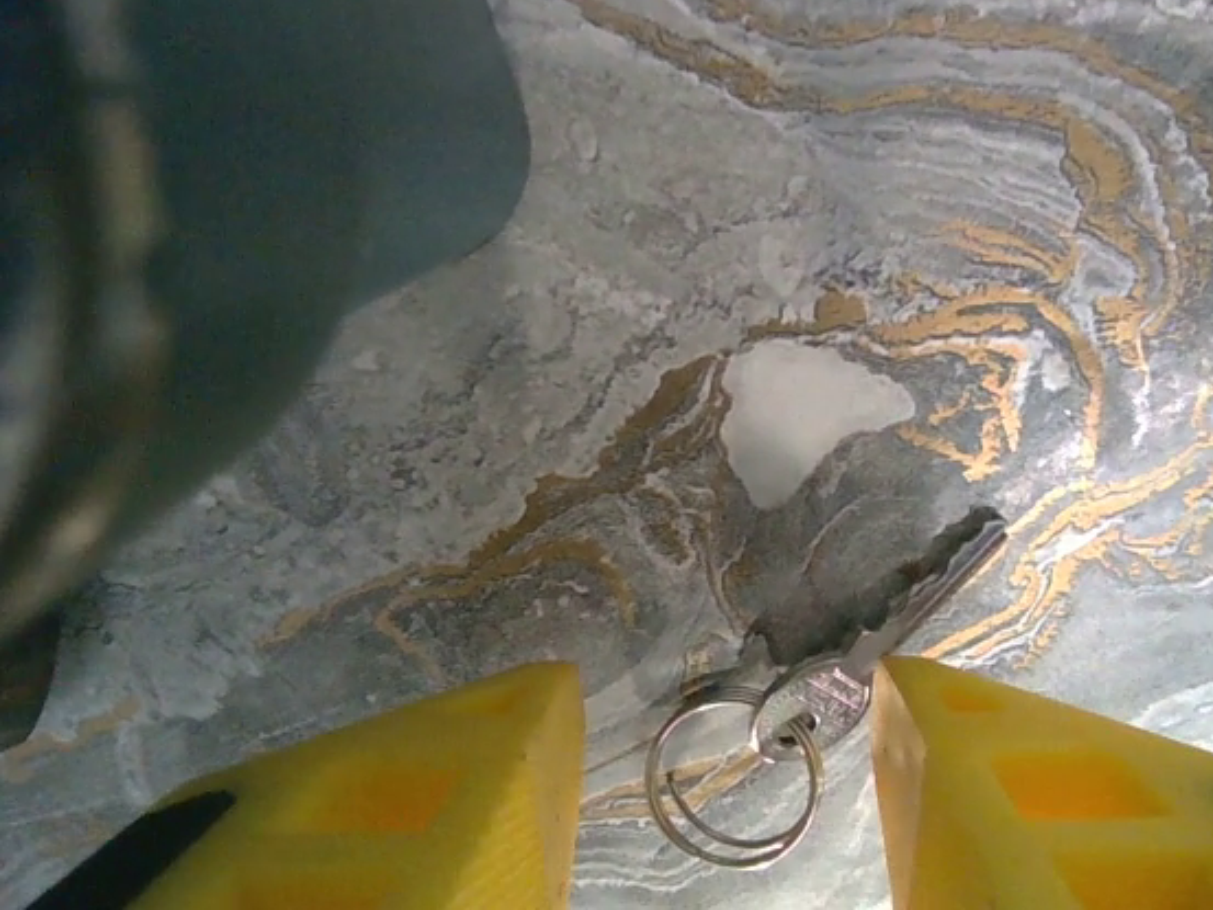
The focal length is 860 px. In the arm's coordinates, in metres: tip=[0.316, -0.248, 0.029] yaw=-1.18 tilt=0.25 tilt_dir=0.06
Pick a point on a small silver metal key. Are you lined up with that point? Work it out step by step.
Small silver metal key: at (911, 606)
Spot straight below the gripper: (706, 643)
Offset right in the picture ≈ 0.025 m
Offset up in the picture ≈ 0.004 m
Picture right, in the arm's axes = (cos(yaw), sin(yaw)) = (cos(-1.18), sin(-1.18)) = (0.381, -0.925)
Picture up, in the arm's axes = (-sin(yaw), cos(yaw)) = (0.925, 0.381)
Move = offset right × picture right + offset up × picture up = 0.025 × (0.381, -0.925) + 0.004 × (0.925, 0.381) = (0.013, -0.022) m
Target = tip + move = (0.316, -0.248) + (0.013, -0.022) = (0.329, -0.270) m
Distance to move = √(0.013² + (-0.022)²) = 0.026 m
Lined up (within 0.02 m)? 0.026 ≥ 0.02, so no
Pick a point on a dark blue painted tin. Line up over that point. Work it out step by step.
Dark blue painted tin: at (222, 187)
Spot straight below the gripper: (706, 643)
Offset right in the picture ≈ -0.050 m
Offset up in the picture ≈ 0.055 m
Picture right, in the arm's axes = (cos(yaw), sin(yaw)) = (cos(-1.18), sin(-1.18)) = (0.381, -0.925)
Picture up, in the arm's axes = (-sin(yaw), cos(yaw)) = (0.925, 0.381)
Move = offset right × picture right + offset up × picture up = -0.050 × (0.381, -0.925) + 0.055 × (0.925, 0.381) = (0.032, 0.067) m
Target = tip + move = (0.316, -0.248) + (0.032, 0.067) = (0.348, -0.181) m
Distance to move = √(0.032² + 0.067²) = 0.074 m
Lined up before the move (within 0.02 m)? 0.074 ≥ 0.02, so no
